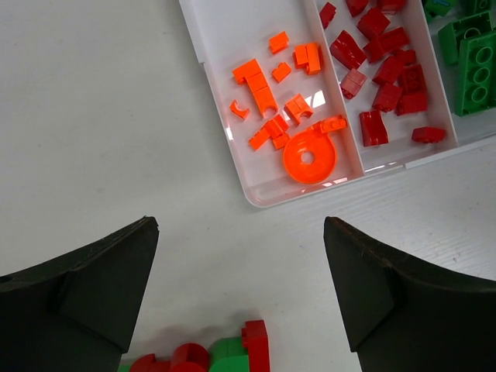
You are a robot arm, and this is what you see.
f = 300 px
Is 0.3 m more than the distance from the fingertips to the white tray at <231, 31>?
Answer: yes
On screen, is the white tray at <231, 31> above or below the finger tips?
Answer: above
